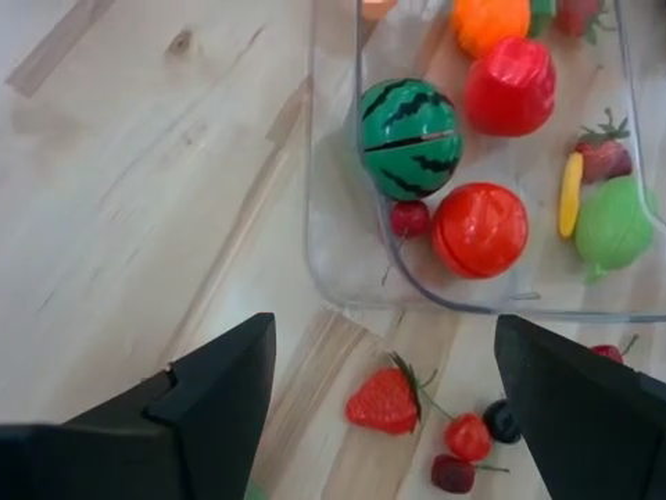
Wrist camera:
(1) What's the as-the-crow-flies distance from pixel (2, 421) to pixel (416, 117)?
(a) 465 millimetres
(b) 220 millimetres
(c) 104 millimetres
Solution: b
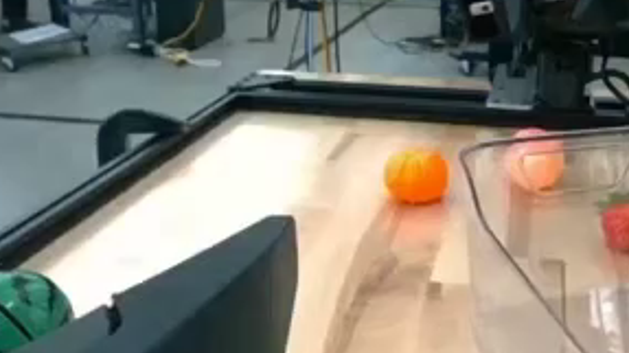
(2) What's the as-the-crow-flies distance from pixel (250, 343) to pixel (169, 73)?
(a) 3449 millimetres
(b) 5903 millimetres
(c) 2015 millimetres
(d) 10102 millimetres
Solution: a
